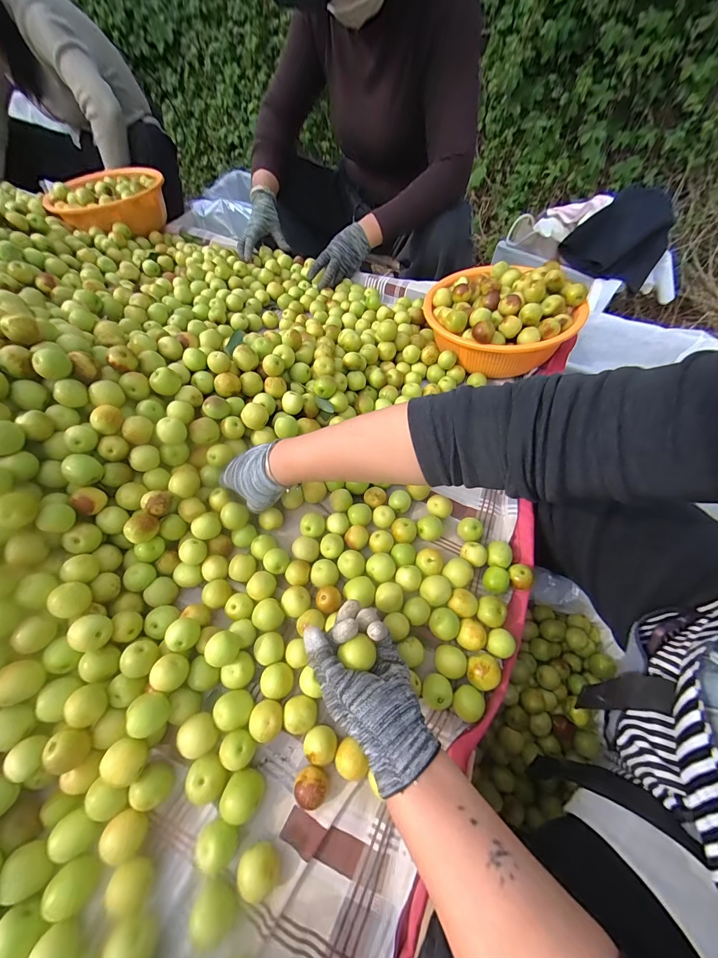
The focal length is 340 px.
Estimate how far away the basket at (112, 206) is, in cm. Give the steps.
Edges: (42, 201), (165, 201)
True span ≈ 30.0 cm
Apparent span = 165 - 42 = 123 px
Depth = focal length · true span / apparent span = 340 · 30.0 / 123 = 82.9 cm
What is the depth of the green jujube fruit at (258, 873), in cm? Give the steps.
Edges: (258, 842), (257, 904)
True span ≈ 5.1 cm
Apparent span = √((258 - 257)² + (904 - 842)²) = 62 px
Depth = focal length · true span / apparent span = 340 · 5.1 / 62 = 28.0 cm
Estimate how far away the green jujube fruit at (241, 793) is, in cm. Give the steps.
Edges: (256, 769), (228, 824)
True span ≈ 5.5 cm
Apparent span = √((256 - 228)² + (824 - 769)²) = 62 px
Depth = focal length · true span / apparent span = 340 · 5.5 / 62 = 30.2 cm
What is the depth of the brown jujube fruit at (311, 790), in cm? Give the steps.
Edges: (309, 764), (309, 811)
True span ≈ 4.2 cm
Apparent span = 811 - 764 = 47 px
Depth = focal length · true span / apparent span = 340 · 4.2 / 47 = 30.4 cm
